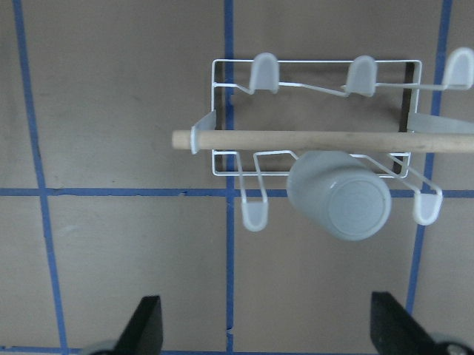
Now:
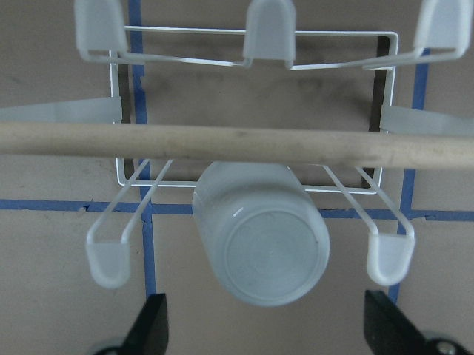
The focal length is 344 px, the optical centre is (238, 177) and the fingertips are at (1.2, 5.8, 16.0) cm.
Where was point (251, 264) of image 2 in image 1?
[344, 213]
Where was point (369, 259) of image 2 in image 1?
[414, 209]
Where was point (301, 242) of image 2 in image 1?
[375, 199]
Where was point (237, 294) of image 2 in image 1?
[335, 232]
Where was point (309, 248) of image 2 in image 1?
[379, 203]
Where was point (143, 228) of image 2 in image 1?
[227, 208]
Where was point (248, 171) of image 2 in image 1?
[334, 158]
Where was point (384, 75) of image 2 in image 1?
[410, 90]
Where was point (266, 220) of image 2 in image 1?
[354, 186]
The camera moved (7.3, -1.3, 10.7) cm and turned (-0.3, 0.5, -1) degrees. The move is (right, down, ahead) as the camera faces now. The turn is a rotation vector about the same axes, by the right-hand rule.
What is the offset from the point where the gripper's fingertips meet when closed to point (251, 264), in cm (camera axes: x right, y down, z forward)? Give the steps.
Same point in image 1: (344, 213)
Lens distortion: small
With the camera's turn undone = (344, 213) rotated by (0.3, -0.5, 1) degrees = (340, 213)
Disparity in x = 340 - 251 = 89 px
Pixels from centre = 340 - 238 = 102 px
Depth = (focal length * move right - pixels from centre * move ahead) / disparity = (344 * 7.3 - 102 * 10.7) / 89 = (2511.2 - 1091.4) / 89 = 1419.8 / 89 = 16.0 cm
Right of the camera = (x - centre x) * depth / focal length = (251 - 238) * 16.0 / 344 = 0.6 cm
Down from the camera = (y - centre y) * depth / focal length = (264 - 177) * 16.0 / 344 = 4.0 cm
Offset = (right, down, depth) - fingertips = (0.6, 4.0, 16.0) - (1.2, 5.8, 16.0) = (-0.6, -1.8, 0.0) cm
Between the fingers? maybe
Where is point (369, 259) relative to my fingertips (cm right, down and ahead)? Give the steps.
Same point in image 1: (414, 209)
Lens distortion: small
With the camera's turn undone = (414, 209) rotated by (0.3, -0.5, 1) degrees = (410, 210)
Disparity in y = 210 - 259 = -49 px
Pixels from centre = 210 - 177 = 33 px
Depth = (focal length * move down - pixels from centre * move ahead) / disparity = (344 * (-1.3) - 33 * 10.7) / (-49) = (-447.2 - 353.1) / (-49) = -800.3 / (-49) = 16.3 cm
Right of the camera = (x - centre x) * depth / focal length = (369 - 238) * 16.3 / 344 = 6.2 cm
Down from the camera = (y - centre y) * depth / focal length = (259 - 177) * 16.3 / 344 = 3.9 cm
Offset = (right, down, depth) - fingertips = (6.2, 3.9, 16.3) - (1.2, 5.8, 16.0) = (5.0, -1.9, 0.3) cm
Between the fingers? no
